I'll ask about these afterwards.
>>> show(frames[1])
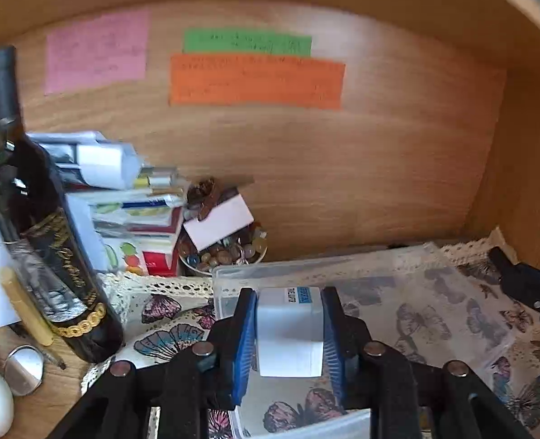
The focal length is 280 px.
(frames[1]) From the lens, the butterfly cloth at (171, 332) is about 9.9 in away.
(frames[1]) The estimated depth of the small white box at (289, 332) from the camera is 4.2 in.
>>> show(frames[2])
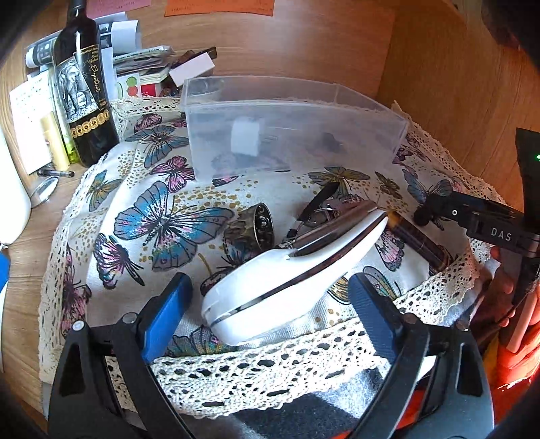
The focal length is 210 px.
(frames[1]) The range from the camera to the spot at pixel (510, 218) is 13.3 in.
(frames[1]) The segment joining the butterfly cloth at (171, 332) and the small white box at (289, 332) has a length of 7.6 in.
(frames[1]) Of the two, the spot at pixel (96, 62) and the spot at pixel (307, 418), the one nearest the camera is the spot at pixel (307, 418).
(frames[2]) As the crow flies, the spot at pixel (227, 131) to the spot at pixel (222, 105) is 0.9 in.
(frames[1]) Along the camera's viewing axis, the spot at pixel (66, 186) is 7.6 in out.
